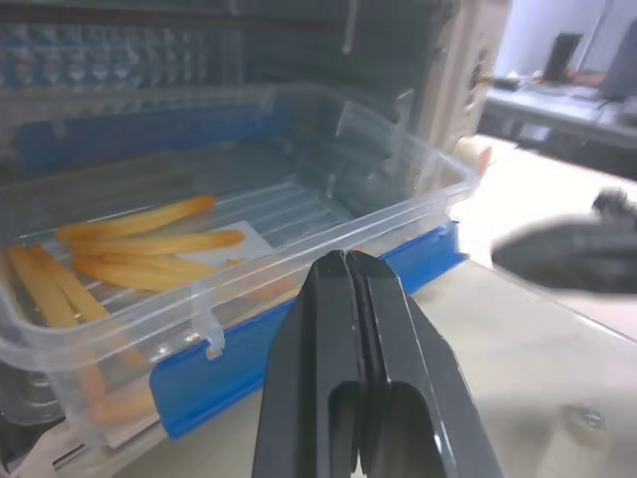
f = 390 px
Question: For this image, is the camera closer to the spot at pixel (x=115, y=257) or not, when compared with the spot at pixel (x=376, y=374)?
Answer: no

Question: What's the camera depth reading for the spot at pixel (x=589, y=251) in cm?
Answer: 16 centimetres

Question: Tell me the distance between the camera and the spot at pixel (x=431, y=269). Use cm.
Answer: 23 centimetres

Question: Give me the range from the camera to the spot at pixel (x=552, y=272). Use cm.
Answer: 17 centimetres

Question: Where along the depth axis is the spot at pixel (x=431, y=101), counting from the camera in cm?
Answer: 26 centimetres

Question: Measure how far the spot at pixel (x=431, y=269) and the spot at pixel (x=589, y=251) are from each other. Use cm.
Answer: 8 centimetres

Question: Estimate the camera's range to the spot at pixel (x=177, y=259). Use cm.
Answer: 21 centimetres

